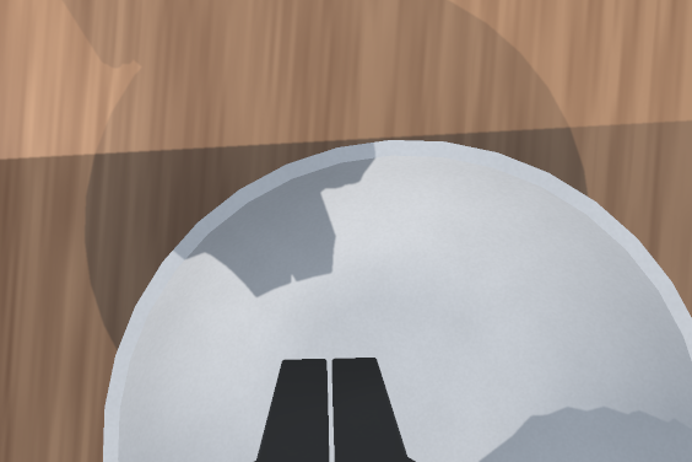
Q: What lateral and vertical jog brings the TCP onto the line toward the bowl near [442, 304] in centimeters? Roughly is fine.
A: 3 right, 1 up
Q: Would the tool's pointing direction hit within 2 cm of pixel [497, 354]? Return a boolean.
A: false
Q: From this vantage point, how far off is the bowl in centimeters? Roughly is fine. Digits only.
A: 14
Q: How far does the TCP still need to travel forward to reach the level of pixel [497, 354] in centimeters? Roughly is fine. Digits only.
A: 2
